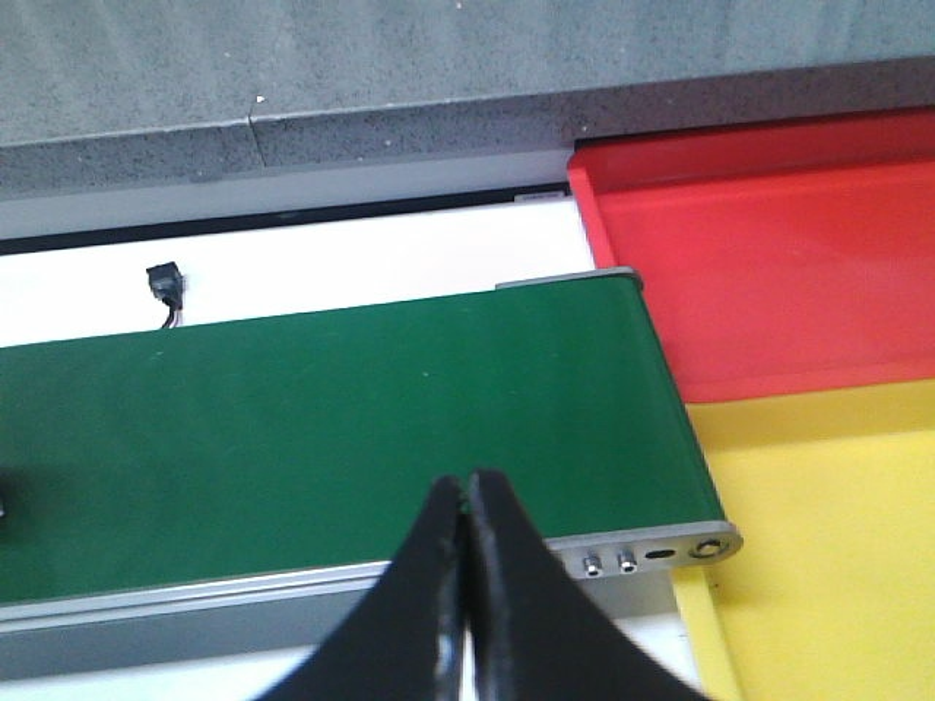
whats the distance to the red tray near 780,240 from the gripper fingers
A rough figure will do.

approximately 45 centimetres

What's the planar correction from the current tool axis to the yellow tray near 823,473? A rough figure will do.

18 centimetres to the right / 12 centimetres down

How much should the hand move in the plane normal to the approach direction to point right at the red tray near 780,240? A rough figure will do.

21 centimetres to the right / 4 centimetres down

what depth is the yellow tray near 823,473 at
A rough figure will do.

approximately 37 centimetres

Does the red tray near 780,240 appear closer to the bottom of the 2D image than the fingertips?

no

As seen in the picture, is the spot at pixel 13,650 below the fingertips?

yes

